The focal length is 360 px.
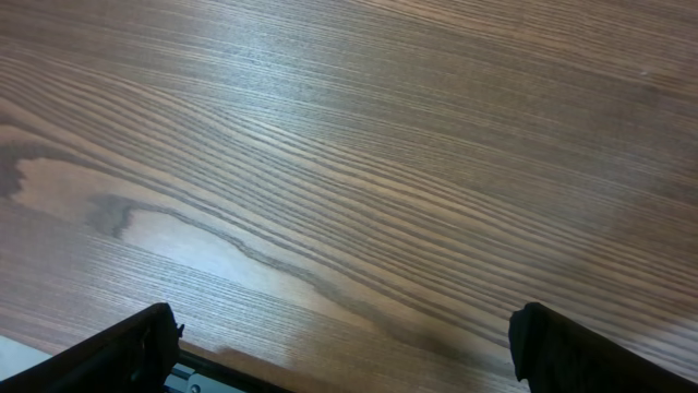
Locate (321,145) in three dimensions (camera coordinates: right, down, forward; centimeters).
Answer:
(-2.6, -4.6, 31.3)

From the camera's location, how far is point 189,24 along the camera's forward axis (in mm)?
319

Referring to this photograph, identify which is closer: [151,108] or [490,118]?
[490,118]

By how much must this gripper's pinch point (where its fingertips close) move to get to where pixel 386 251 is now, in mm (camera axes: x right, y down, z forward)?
(33, 14, 217)

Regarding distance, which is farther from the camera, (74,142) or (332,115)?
(74,142)

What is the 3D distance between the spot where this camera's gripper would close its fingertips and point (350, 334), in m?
0.243

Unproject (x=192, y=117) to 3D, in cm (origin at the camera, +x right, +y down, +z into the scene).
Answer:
(-14.6, -7.4, 32.5)

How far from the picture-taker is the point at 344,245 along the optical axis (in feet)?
1.038

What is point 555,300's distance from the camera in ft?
0.978

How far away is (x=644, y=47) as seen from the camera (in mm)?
277

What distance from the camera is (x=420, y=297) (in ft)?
1.021

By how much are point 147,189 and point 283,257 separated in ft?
0.479

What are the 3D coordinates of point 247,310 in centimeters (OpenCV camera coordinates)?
(-9.7, 10.6, 33.2)

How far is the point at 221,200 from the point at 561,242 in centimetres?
29.9

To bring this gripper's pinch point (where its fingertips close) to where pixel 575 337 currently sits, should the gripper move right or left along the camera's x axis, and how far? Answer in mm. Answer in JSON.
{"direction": "right", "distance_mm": 49}

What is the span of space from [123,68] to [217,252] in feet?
0.639

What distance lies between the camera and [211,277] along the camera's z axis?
33.4 cm

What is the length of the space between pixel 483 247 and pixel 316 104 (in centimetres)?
19.0

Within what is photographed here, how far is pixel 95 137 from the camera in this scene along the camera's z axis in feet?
1.109

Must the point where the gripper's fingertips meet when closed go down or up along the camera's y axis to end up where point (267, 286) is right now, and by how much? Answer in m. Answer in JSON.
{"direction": "down", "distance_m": 0.049}

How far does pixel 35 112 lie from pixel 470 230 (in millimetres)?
429

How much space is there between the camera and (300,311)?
0.325 metres

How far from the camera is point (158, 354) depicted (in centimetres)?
8.7

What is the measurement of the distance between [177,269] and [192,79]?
0.179m

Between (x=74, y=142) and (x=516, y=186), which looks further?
(x=74, y=142)
